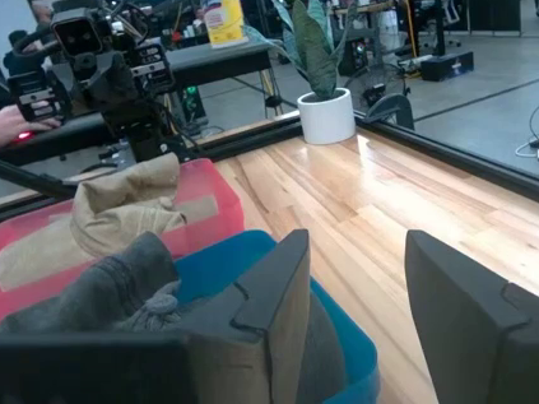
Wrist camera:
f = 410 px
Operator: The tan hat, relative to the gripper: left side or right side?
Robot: left
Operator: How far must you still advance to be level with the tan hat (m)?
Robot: 0.253
